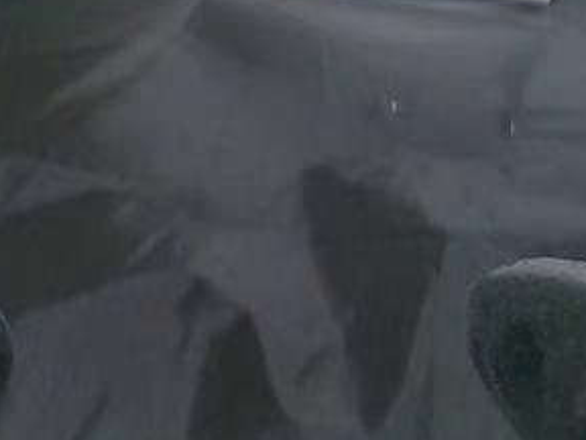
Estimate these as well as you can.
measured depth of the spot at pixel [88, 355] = 242 millimeters
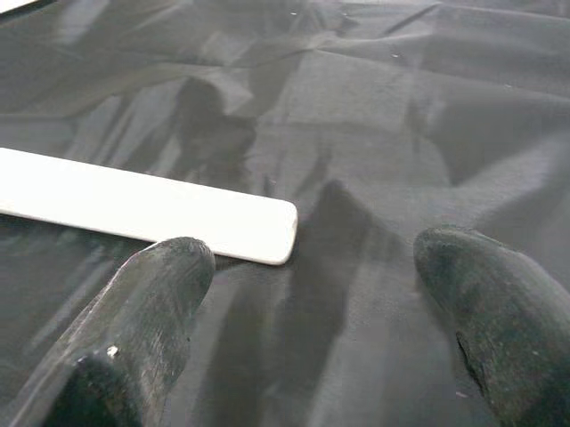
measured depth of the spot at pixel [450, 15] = 345 millimeters
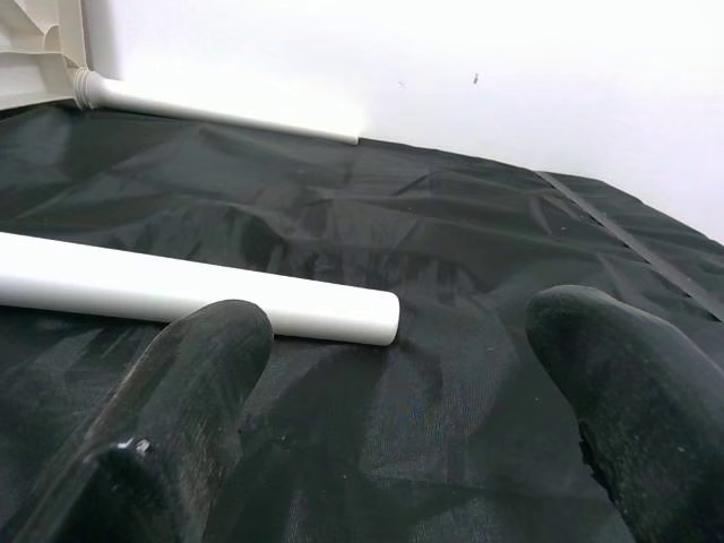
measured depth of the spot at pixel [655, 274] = 344 millimeters
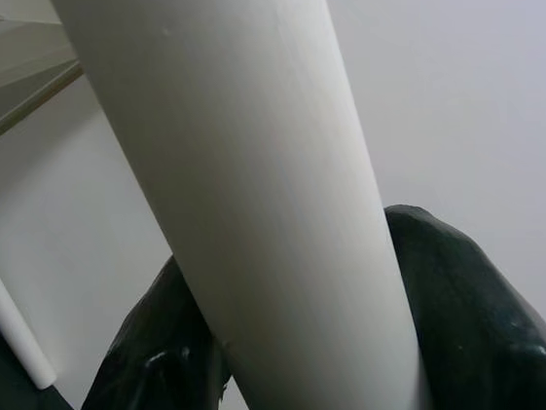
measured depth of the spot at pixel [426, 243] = 68 millimeters
